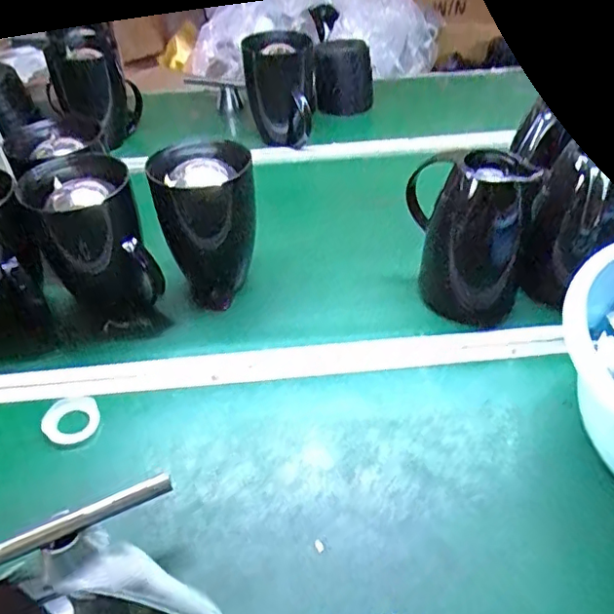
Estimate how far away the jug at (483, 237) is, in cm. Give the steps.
Edges: (474, 148), (474, 326)
Real span ≈ 23.0 cm
Span in the image = 326 - 148 = 178 px
Focal length ≈ 570 px
Depth = focal length × real span / span in the image = 570 × 23.0 / 178 = 73.7 cm
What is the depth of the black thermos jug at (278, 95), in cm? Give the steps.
Edges: (277, 30), (280, 146)
Real span ≈ 21.7 cm
Span in the image = √((280 - 277)² + (146 - 30)²) = 116 px
Depth = focal length × real span / span in the image = 570 × 21.7 / 116 = 106.6 cm
